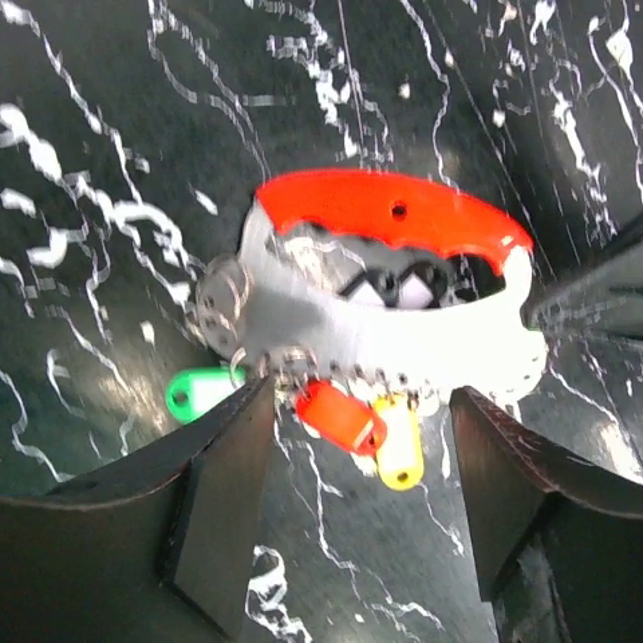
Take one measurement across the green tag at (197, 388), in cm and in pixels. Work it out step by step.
Physical size ≈ 3.0 cm
Edge pixels: (168, 408), (228, 368)
Size in pixels = √((228 − 168)² + (408 − 368)²) = 72 px
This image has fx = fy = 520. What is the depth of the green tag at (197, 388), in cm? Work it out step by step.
Distance from the camera = focal length × physical size ÷ size in pixels = 520 × 3.0 ÷ 72 = 21.7 cm
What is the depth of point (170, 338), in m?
0.221
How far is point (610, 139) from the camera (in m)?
0.271
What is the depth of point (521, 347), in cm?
23.0
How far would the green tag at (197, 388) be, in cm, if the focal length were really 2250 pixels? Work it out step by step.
Distance from the camera = focal length × physical size ÷ size in pixels = 2250 × 3.0 ÷ 72 = 93.8 cm
